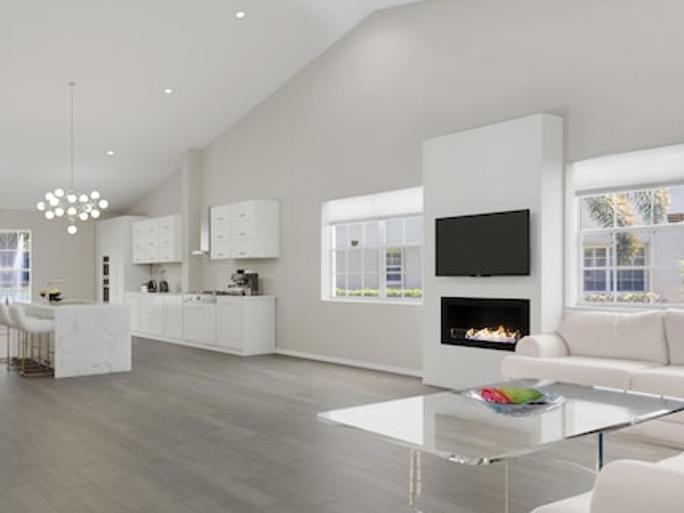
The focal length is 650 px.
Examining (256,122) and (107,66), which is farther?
(256,122)

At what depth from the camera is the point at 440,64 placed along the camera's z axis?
674 centimetres

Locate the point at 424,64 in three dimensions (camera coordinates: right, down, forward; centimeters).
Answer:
(86, -202, 690)

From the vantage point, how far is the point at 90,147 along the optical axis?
9.99 meters

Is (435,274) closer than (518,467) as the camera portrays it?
No

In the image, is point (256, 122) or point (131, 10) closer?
point (131, 10)

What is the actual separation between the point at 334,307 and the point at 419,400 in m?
4.64

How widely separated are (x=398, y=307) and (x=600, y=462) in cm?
424

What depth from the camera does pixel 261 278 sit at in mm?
9219

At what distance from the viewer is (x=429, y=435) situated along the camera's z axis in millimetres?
2588

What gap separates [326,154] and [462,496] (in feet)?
18.1

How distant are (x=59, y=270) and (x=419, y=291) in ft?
28.2

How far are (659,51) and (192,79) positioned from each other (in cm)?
542

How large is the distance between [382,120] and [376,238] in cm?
143

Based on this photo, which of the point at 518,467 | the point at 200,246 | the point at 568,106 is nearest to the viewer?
the point at 518,467

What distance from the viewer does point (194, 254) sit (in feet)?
34.2

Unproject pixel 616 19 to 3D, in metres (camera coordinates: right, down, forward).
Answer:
(2.19, -1.90, 5.39)

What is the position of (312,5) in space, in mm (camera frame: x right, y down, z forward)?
(-331, -2748, 7088)

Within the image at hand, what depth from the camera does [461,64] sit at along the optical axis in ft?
21.5

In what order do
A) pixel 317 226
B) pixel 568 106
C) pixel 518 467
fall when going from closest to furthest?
1. pixel 518 467
2. pixel 568 106
3. pixel 317 226

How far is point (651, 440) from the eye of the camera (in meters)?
4.33

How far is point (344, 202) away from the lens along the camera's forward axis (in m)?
7.99

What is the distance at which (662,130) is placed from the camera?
512cm
